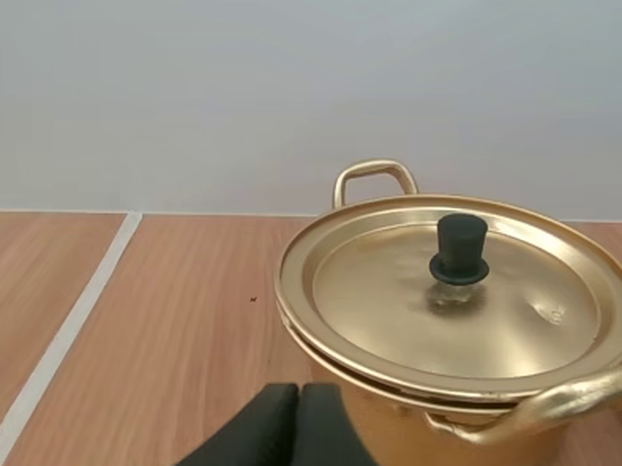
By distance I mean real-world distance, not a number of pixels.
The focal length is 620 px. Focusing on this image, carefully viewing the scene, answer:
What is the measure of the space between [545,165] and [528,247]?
177 mm

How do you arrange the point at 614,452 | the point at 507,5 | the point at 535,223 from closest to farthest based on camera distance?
the point at 614,452, the point at 535,223, the point at 507,5

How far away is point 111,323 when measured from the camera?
1.251 feet

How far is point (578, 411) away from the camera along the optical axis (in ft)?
0.63

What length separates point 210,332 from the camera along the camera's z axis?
1.218ft

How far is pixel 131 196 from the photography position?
498 millimetres

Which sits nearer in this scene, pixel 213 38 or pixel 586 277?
pixel 586 277

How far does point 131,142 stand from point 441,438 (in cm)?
33.6

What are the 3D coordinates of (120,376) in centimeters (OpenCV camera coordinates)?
(-10.1, 7.7, 33.8)

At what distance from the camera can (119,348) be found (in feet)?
1.18

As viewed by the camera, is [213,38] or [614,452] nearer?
[614,452]

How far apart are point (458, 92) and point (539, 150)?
0.08 m

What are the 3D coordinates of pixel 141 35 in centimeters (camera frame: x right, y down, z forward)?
(-11.5, -13.5, 43.7)

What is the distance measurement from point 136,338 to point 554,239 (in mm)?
243

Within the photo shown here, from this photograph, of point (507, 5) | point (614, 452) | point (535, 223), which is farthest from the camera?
point (507, 5)

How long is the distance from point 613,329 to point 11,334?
0.33 metres

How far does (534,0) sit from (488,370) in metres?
0.29

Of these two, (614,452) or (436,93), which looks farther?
(436,93)

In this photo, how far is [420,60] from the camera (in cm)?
43.6

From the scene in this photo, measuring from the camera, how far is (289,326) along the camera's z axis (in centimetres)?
26.3

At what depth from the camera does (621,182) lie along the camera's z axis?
473 millimetres

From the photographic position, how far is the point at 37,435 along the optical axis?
30.3 cm

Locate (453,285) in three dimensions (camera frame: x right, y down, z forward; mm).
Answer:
(65, 24, 273)
